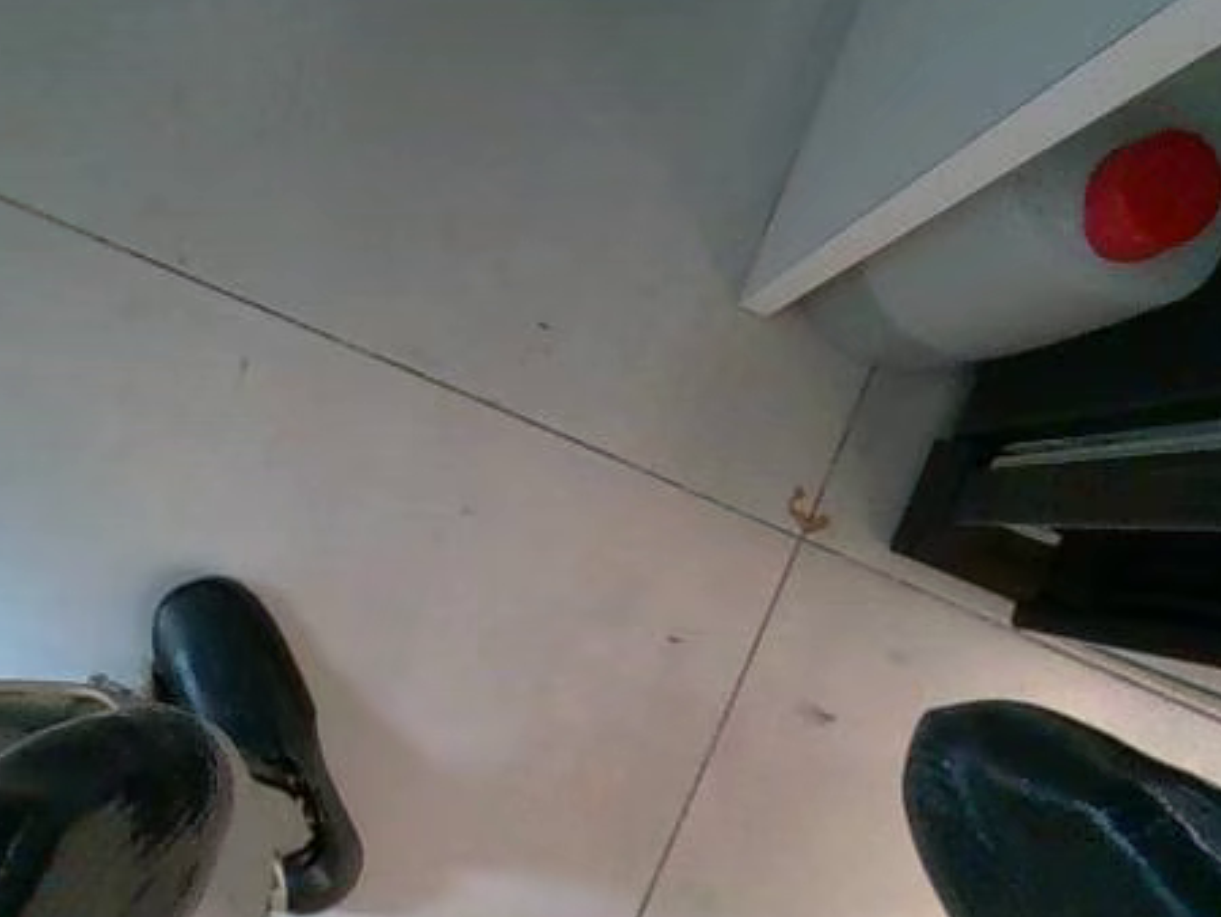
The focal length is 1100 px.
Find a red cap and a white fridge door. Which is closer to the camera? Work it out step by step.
Red cap: pixel (1151, 196), depth ≈ 38.7 cm
White fridge door: pixel (1010, 115), depth ≈ 34.6 cm
Depths: 34.6 < 38.7
Answer: white fridge door
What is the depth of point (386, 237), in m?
0.59
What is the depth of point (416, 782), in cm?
63.6
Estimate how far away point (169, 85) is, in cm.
57.3
